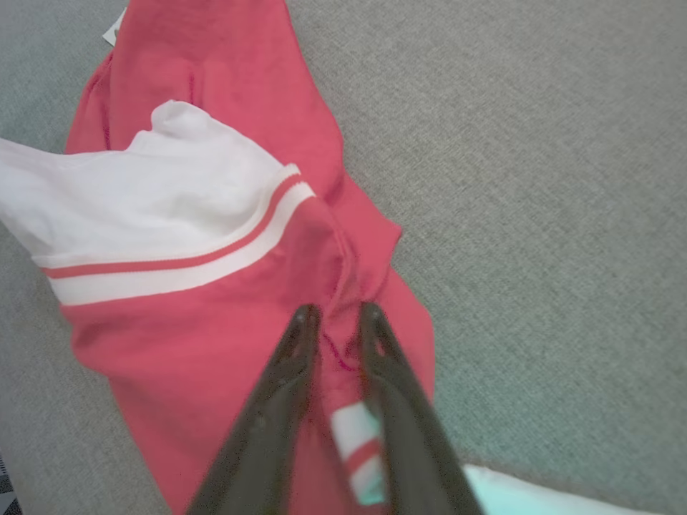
A string stretched from the spot at pixel (423, 163) to the spot at pixel (98, 297) would measure 143 mm.
The spot at pixel (248, 442) and the spot at pixel (35, 294) sit about 208 mm from each other.
The distance of the spot at pixel (662, 430) from the spot at pixel (569, 359) is about 37 mm.
Seen from the camera, the spot at pixel (662, 430) lies at a depth of 115 mm.
